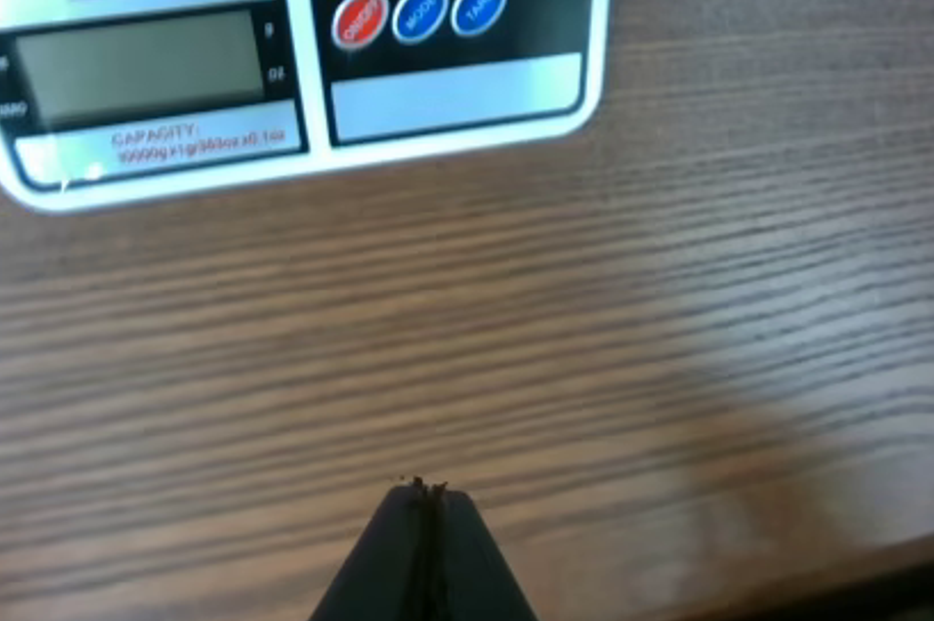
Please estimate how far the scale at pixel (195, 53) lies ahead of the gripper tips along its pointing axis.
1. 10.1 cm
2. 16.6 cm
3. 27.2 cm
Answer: 1.
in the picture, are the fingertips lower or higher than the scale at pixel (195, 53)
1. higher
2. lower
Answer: 2.
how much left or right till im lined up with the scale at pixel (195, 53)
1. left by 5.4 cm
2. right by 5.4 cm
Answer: 1.
